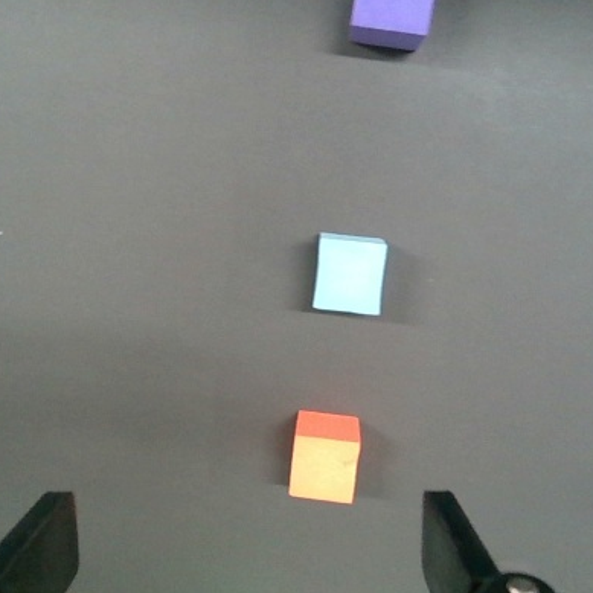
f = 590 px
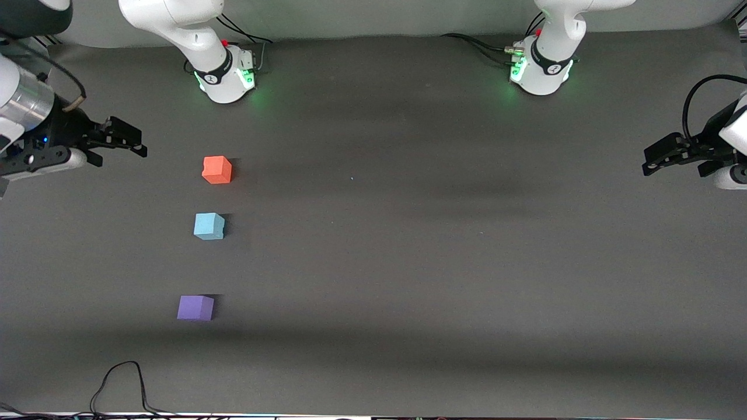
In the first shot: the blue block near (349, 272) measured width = 6.1cm
